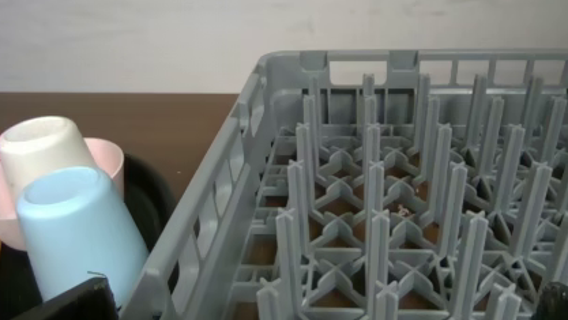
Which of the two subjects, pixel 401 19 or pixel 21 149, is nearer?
pixel 21 149

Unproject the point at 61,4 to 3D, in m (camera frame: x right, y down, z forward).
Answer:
(-0.305, -0.216, 0.630)

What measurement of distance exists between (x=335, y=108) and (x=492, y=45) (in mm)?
254

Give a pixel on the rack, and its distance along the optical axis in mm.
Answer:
(221,211), 305 mm

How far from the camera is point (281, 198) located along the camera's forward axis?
0.40 m

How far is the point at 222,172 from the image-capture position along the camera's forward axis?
312 millimetres

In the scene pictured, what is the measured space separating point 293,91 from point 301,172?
16.4cm

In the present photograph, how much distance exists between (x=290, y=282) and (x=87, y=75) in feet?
1.76

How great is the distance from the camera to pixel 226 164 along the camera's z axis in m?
0.32

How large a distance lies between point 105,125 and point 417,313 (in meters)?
0.47

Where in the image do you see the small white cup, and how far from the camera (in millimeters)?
(40, 143), 364 millimeters

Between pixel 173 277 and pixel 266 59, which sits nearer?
pixel 173 277

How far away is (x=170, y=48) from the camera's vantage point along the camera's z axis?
637 millimetres

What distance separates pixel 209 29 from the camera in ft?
2.01

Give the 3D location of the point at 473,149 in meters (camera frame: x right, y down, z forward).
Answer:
(0.193, -0.011, 0.434)

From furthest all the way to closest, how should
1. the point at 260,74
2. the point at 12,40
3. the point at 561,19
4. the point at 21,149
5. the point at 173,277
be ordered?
the point at 12,40 → the point at 561,19 → the point at 260,74 → the point at 21,149 → the point at 173,277

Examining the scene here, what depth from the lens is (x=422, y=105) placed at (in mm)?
453

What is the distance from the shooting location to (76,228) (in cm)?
29.6

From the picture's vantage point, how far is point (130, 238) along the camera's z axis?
1.056 ft
